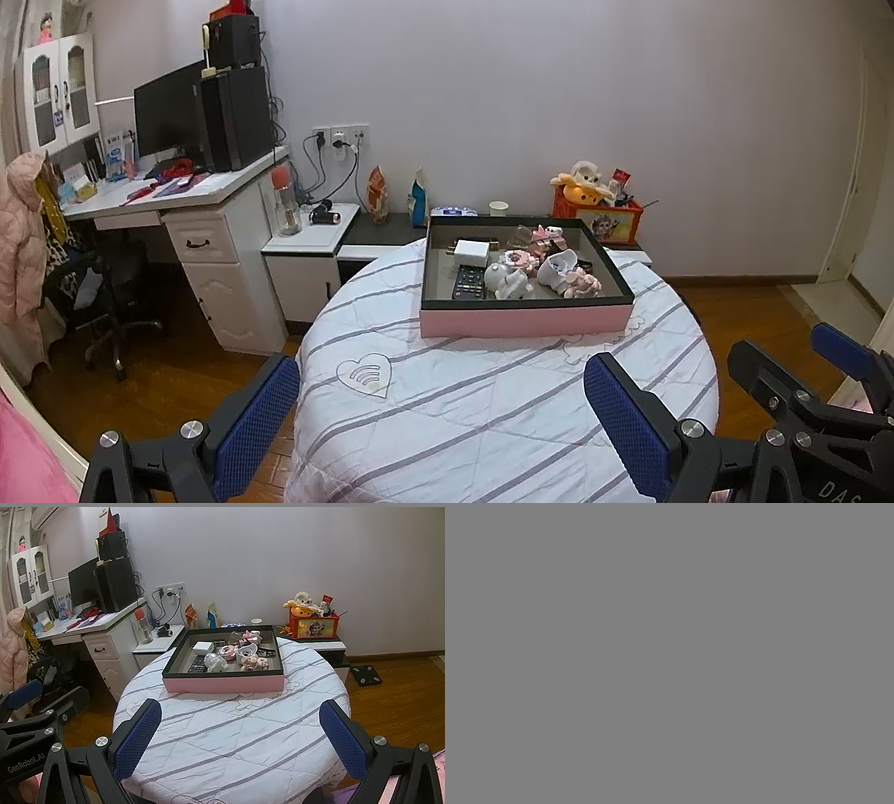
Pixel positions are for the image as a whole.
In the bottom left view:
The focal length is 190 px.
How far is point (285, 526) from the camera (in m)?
1.074
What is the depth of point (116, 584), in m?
1.068
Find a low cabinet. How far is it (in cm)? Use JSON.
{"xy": [156, 642], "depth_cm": 127.9}
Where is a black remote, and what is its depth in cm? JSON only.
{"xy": [198, 665], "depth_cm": 50.1}
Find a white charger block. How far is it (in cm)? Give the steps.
Position in the image: (202, 648)
Edge pixels: (192, 648), (213, 649)
Size in the image = sqrt((213 - 192)^2 + (649 - 648)^2) = 21 px
Actual size: about 6.0 cm
Depth = focal length * actual size / size in the image = 190 * 6.0 / 21 = 54.3 cm
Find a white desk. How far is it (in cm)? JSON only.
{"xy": [89, 629], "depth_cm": 96.0}
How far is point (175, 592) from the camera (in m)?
1.368
